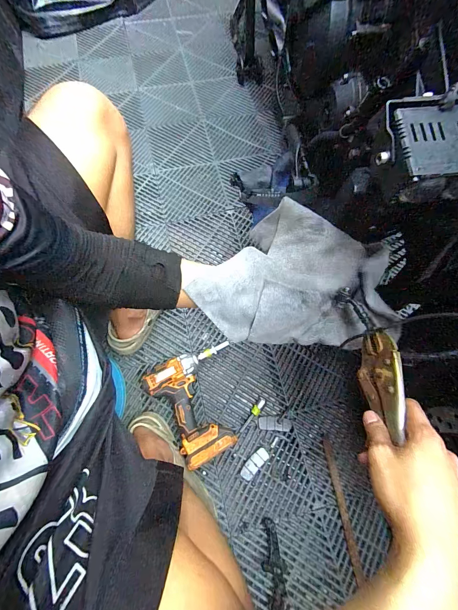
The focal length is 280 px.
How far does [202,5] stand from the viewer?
110.2 cm

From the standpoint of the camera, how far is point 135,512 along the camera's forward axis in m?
0.314

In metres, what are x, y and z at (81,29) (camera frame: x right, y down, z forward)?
(-0.537, -1.003, 0.994)

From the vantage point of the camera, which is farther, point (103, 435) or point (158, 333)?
point (158, 333)

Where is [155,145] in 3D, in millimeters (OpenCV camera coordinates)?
(-240, -524, 906)

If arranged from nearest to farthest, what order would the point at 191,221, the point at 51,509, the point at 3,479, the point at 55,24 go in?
the point at 3,479, the point at 51,509, the point at 191,221, the point at 55,24

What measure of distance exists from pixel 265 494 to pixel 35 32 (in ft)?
5.412

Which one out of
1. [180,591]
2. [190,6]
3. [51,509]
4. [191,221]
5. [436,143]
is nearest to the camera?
[436,143]

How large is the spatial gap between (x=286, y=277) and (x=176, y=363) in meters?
0.357

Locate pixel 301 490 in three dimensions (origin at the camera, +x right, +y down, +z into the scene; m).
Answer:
(0.156, 0.400, 0.616)

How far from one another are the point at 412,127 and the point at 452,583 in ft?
1.054

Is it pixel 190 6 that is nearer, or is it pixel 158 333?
pixel 158 333

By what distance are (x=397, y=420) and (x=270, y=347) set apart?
42.1cm

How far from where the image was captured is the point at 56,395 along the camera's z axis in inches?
11.10

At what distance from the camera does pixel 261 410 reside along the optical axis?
0.650 meters

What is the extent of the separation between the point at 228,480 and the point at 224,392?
179 mm

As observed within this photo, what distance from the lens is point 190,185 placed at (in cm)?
85.4

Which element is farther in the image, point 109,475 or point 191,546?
point 109,475

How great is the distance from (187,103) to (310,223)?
848 mm

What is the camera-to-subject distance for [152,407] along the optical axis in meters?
0.654

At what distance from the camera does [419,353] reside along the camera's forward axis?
0.396 metres

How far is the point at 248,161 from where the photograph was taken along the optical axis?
34.26 inches

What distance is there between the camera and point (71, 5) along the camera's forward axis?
0.971m
